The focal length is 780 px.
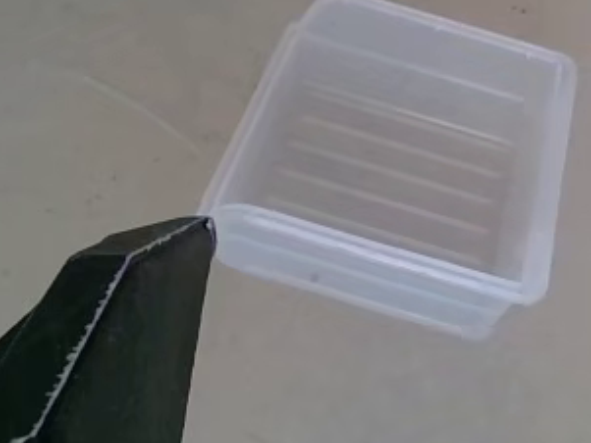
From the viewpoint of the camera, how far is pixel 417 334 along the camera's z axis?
0.862 ft

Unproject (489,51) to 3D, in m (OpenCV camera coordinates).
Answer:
(0.086, -0.075, 0.331)

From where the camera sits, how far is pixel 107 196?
0.933ft

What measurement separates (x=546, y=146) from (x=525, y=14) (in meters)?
0.08

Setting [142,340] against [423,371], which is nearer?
[142,340]

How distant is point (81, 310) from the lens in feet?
0.24

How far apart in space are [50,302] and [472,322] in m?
0.21

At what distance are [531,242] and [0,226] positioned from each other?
18.5cm

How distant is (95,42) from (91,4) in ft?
0.07

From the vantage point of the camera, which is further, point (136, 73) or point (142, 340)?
point (136, 73)

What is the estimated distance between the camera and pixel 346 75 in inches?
12.56

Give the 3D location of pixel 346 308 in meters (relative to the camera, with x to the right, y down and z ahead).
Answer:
(0.018, 0.030, 0.266)

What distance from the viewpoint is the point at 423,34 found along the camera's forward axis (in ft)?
1.09

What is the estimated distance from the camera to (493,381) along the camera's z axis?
25.6cm

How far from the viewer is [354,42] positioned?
1.081ft

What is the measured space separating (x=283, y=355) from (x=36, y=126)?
0.422ft

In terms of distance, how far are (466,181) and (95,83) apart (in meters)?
0.15

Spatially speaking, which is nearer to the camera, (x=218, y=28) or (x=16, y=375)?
(x=16, y=375)

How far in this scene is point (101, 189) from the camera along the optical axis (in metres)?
0.29

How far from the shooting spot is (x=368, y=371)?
257mm

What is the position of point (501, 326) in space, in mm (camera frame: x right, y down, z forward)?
(72, 37, 265)
